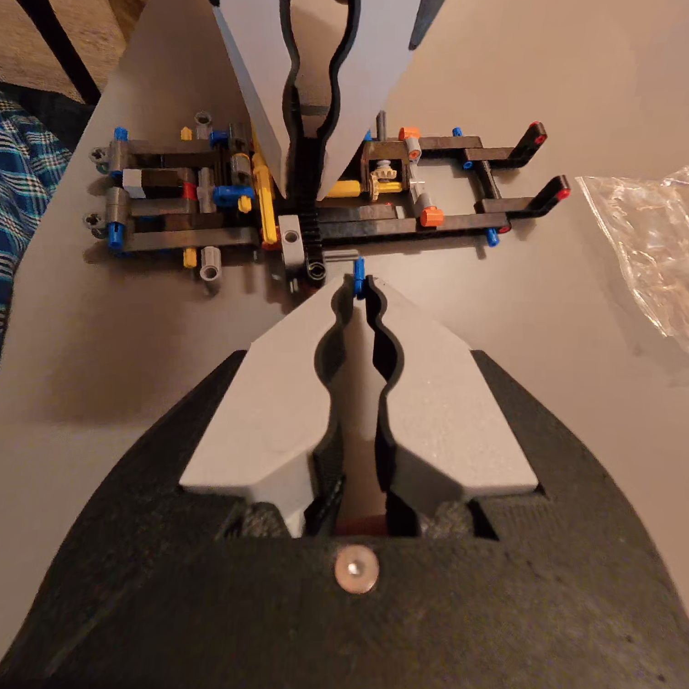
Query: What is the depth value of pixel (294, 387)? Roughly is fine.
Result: roughly 0.08 m
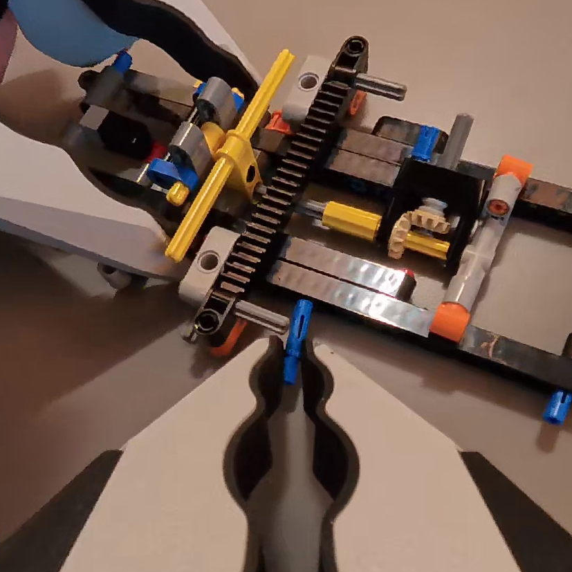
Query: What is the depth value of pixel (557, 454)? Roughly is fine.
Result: roughly 0.14 m
